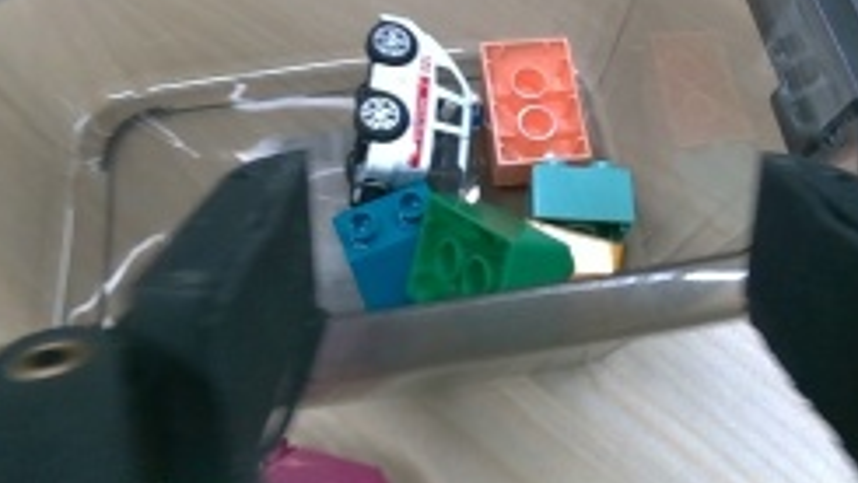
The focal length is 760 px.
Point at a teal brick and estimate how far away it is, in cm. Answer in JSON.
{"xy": [583, 194], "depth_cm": 23.9}
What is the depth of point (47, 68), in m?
0.30
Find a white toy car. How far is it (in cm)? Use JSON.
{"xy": [407, 110], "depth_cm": 23.9}
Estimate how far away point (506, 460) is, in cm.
23.6
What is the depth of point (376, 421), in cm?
24.0
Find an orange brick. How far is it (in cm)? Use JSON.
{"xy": [534, 99], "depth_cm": 26.6}
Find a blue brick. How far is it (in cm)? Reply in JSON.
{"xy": [376, 243], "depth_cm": 23.3}
